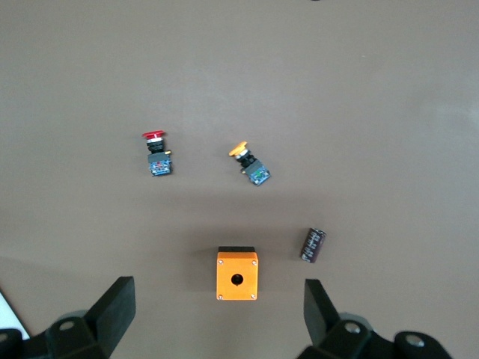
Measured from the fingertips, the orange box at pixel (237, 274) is 0.376 m away.
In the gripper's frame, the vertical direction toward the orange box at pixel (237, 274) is down.
